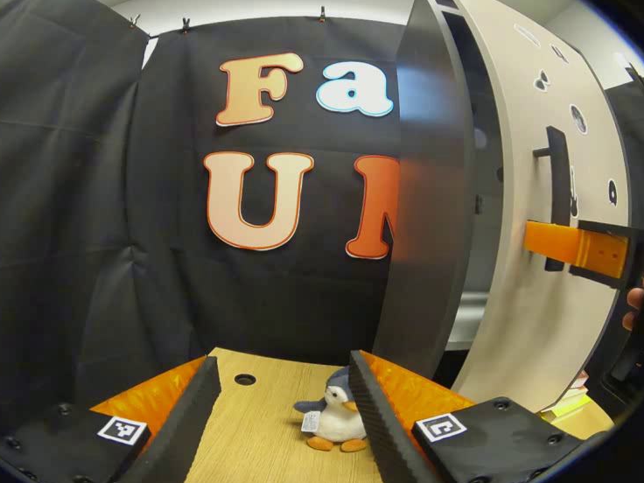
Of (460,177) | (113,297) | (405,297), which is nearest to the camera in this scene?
(460,177)

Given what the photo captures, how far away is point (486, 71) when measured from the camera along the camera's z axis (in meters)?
0.497

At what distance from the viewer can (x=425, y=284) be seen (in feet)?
1.230

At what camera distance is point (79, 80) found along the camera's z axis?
0.449 m

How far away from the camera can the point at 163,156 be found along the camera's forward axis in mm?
750

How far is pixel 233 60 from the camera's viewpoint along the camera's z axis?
2.424ft

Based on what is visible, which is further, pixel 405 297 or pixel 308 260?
pixel 308 260

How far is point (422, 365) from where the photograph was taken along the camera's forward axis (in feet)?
1.036

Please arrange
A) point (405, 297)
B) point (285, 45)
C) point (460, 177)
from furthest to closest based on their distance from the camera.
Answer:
point (285, 45), point (405, 297), point (460, 177)

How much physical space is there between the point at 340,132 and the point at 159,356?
1.042 meters

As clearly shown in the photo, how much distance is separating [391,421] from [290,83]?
93.0 centimetres

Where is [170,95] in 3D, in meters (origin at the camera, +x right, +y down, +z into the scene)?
(-0.495, -0.567, 0.724)

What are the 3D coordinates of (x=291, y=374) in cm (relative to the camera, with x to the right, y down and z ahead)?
(-7.1, 42.3, 69.7)

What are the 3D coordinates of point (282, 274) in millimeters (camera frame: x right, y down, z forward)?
(-111, 106, 783)

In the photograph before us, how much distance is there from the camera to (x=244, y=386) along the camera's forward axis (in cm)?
60.8

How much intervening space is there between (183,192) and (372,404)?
86.2cm

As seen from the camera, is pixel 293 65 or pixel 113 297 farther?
pixel 293 65

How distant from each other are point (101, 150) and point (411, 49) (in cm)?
87.2

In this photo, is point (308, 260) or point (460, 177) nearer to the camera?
point (460, 177)

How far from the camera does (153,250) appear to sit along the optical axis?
775mm

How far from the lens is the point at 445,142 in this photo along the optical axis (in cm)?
32.5

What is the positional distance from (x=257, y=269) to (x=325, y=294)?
0.211m

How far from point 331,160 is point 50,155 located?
0.788 meters
